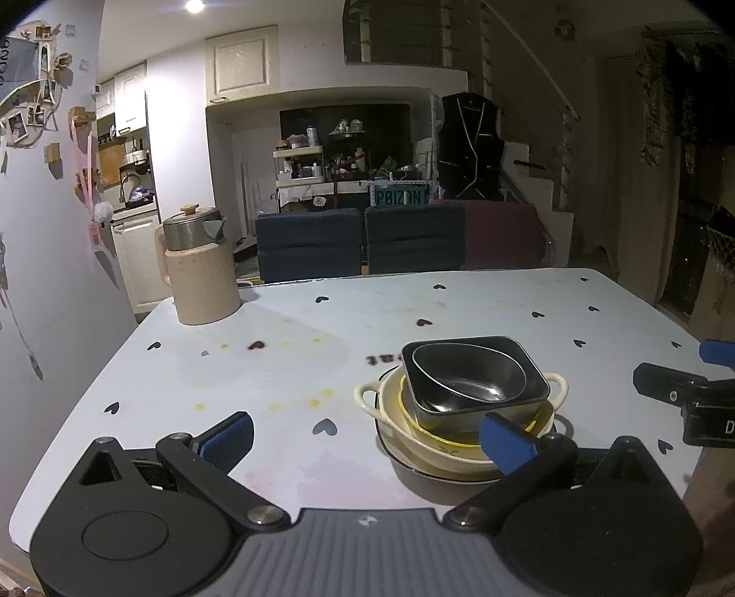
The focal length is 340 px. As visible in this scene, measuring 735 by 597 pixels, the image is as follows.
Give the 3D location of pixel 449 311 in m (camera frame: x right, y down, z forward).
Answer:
(0.158, -0.048, 0.647)

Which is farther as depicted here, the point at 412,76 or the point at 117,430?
the point at 412,76

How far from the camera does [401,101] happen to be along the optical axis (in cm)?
209.4

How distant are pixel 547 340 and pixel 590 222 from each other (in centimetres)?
276.6

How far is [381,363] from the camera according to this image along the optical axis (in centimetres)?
50.8

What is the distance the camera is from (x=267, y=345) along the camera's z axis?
56.2cm

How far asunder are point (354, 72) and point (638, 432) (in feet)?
7.242

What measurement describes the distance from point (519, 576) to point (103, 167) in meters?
3.344

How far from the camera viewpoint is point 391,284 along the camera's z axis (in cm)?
77.6

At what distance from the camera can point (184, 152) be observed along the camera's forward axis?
177.3cm

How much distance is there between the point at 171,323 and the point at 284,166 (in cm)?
186.7

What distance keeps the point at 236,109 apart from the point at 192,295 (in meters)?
2.020

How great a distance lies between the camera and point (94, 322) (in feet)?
2.940

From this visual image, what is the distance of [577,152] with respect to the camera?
83.23 inches

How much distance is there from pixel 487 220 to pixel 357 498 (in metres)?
2.036

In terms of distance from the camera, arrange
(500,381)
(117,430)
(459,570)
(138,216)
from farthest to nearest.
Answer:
(138,216)
(117,430)
(500,381)
(459,570)

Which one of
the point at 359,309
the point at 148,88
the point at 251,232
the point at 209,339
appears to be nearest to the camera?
the point at 209,339

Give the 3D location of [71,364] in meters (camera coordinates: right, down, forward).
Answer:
(-0.900, 0.086, 0.758)

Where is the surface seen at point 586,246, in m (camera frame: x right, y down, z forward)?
(2.024, -0.831, 2.618)

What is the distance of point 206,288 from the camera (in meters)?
0.616

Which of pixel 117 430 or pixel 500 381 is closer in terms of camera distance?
pixel 500 381

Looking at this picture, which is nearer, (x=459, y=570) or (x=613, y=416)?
(x=459, y=570)

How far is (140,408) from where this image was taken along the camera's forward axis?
0.418 m
